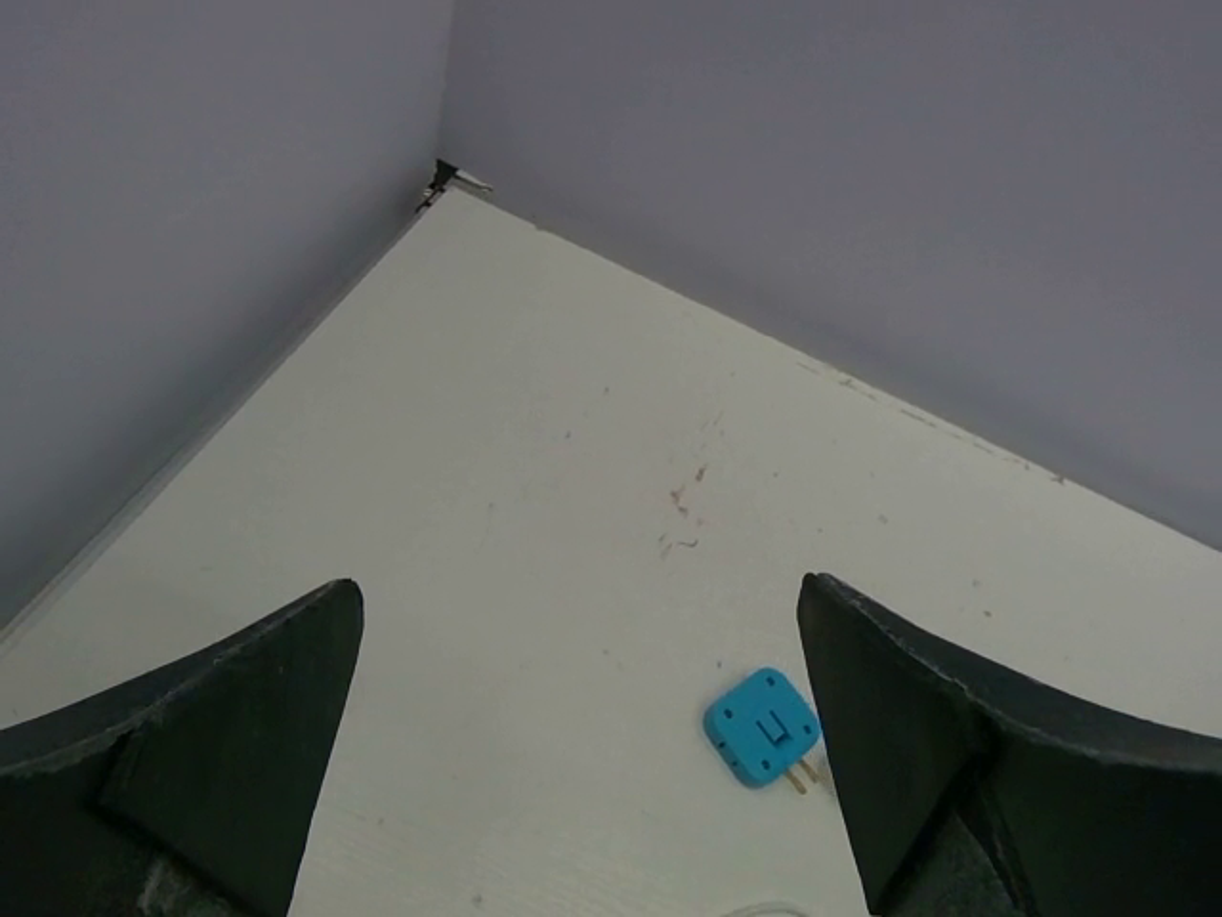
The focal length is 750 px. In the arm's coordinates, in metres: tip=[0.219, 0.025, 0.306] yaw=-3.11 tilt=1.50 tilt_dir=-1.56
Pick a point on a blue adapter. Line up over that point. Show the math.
Blue adapter: pixel (764, 726)
Spot straight below the gripper: (430, 857)
Offset right in the image ≈ 0.189 m
Offset up in the image ≈ 0.080 m
Image right, in the arm's axes = (cos(yaw), sin(yaw)) = (cos(-3.11), sin(-3.11)) = (-1.000, -0.032)
Image up, in the arm's axes = (-sin(yaw), cos(yaw)) = (0.032, -1.000)
Move = offset right * image right + offset up * image up = 0.189 * (-1.000, -0.032) + 0.080 * (0.032, -1.000) = (-0.186, -0.086) m
New position = tip + move = (0.219, 0.025) + (-0.186, -0.086) = (0.033, -0.061) m
Distance to move = sqrt((-0.186)^2 + (-0.086)^2) = 0.205 m
Lined up already (within 0.02 m)? 0.205 >= 0.02, so no
